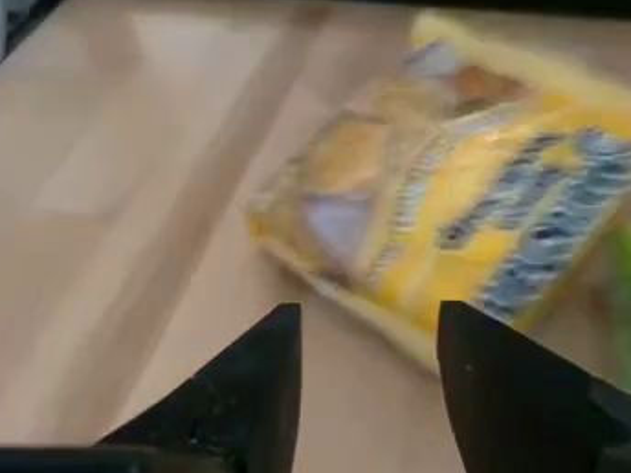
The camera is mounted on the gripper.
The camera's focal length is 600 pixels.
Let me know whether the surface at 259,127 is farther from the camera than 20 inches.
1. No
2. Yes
1. No
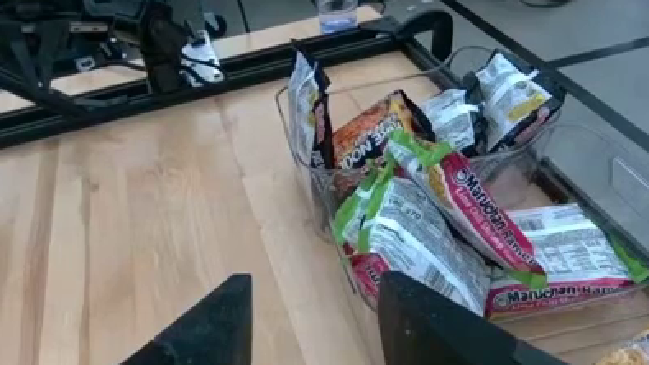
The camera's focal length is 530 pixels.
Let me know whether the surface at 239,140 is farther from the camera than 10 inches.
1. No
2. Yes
2. Yes
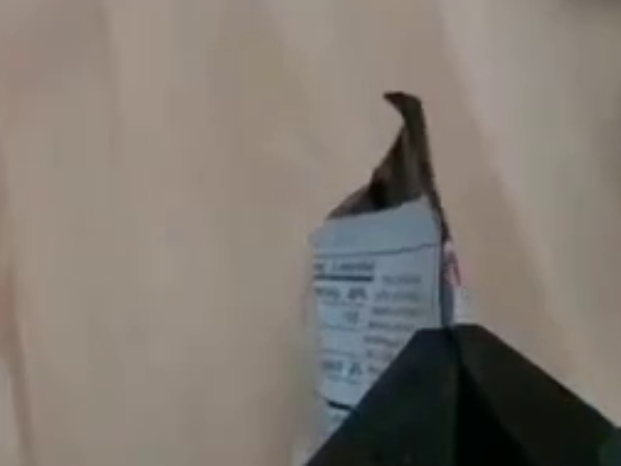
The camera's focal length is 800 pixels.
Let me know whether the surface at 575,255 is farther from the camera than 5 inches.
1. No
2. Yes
2. Yes
